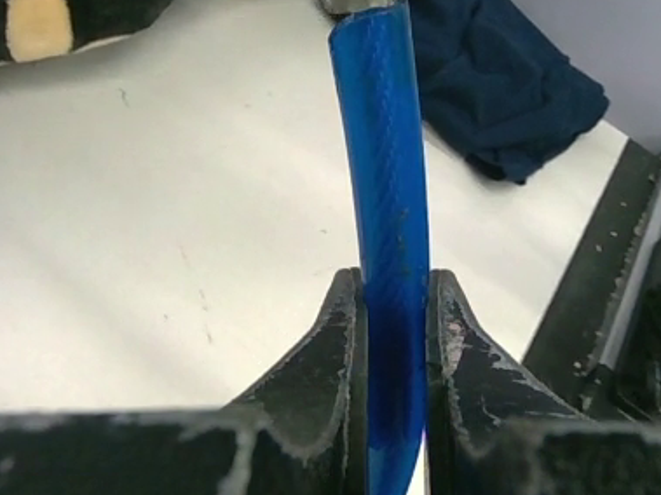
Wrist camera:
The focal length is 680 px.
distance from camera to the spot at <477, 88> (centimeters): 52
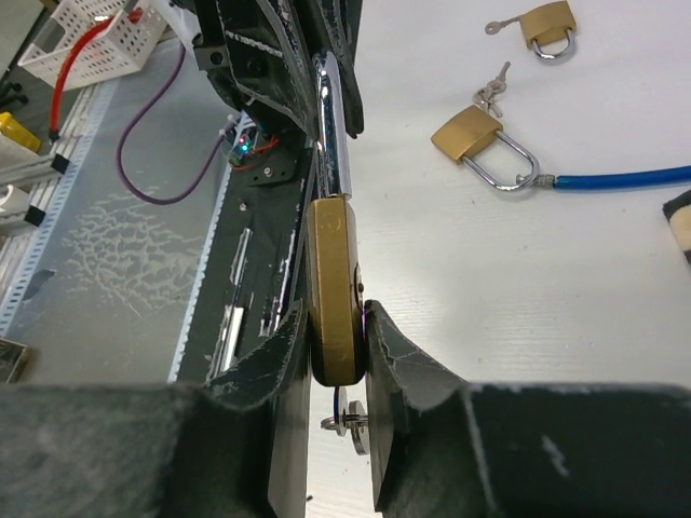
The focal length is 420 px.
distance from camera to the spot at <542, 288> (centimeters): 34
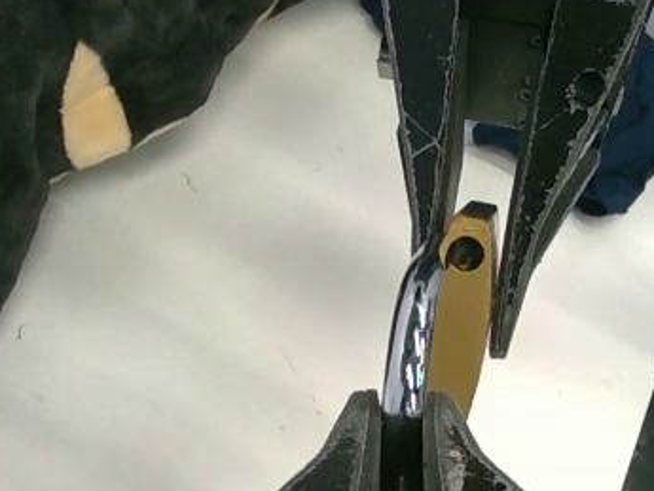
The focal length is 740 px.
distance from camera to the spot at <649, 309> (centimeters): 47
